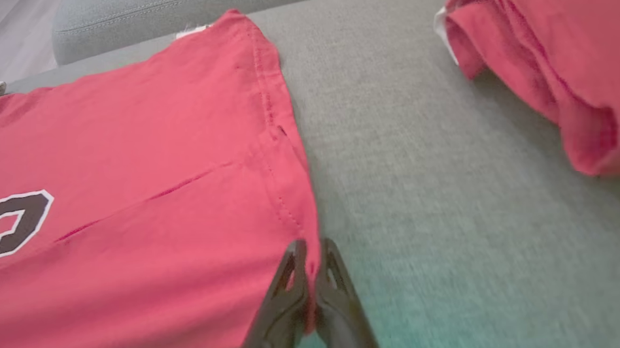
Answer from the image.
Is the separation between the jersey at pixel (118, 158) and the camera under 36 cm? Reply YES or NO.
YES.

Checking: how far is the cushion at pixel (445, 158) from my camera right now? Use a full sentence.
Looking through the camera, the cushion at pixel (445, 158) is about 16.1 cm away.

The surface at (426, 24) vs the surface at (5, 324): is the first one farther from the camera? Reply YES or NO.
YES.

